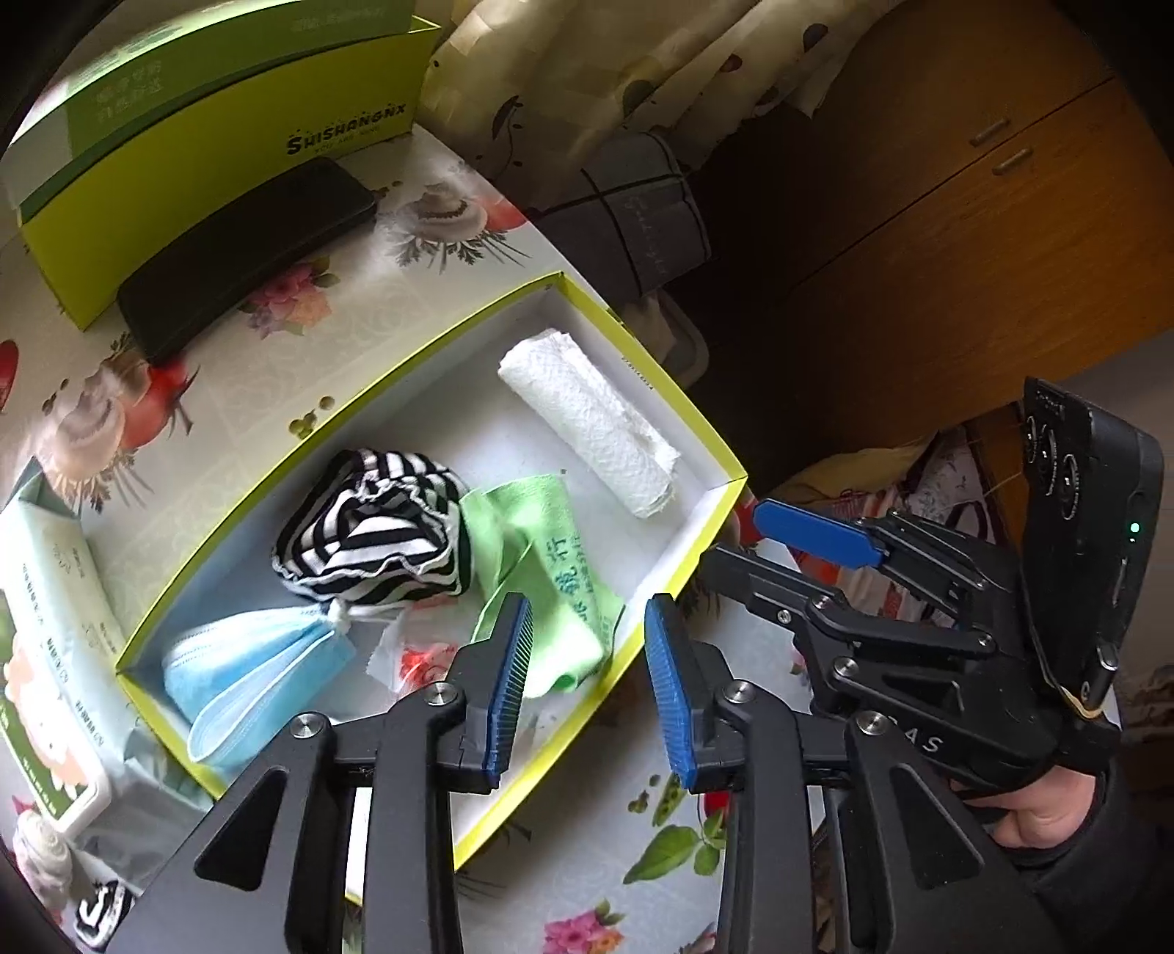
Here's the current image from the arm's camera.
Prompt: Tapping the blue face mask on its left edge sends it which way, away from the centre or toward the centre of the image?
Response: toward the centre

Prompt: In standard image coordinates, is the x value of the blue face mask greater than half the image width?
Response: no

